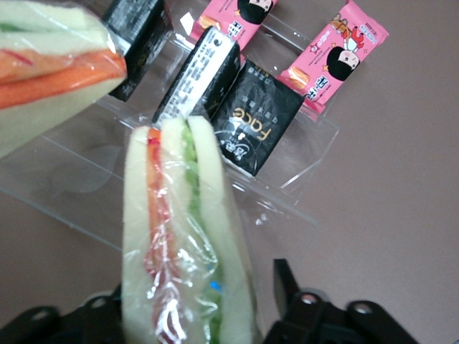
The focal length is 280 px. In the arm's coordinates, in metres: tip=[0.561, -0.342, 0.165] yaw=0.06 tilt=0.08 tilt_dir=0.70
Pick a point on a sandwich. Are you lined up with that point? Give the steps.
Sandwich: pixel (183, 250)
Going straight down, the gripper lands at: (215, 267)
Offset right in the picture ≈ -0.013 m
Offset up in the picture ≈ 0.025 m
Picture right, in the arm's axes = (cos(yaw), sin(yaw)) = (cos(0.06), sin(0.06)) = (0.998, 0.060)
Picture up, in the arm's axes = (-sin(yaw), cos(yaw)) = (-0.060, 0.998)
Move = offset right * picture right + offset up * picture up = -0.013 * (0.998, 0.060) + 0.025 * (-0.060, 0.998) = (-0.014, 0.024) m
Goal = tip + move = (0.561, -0.342) + (-0.014, 0.024) = (0.547, -0.318) m
Length of the move = sqrt((-0.014)^2 + 0.024^2) = 0.028 m
Lined up (within 0.02 m)? 0.028 >= 0.02, so no
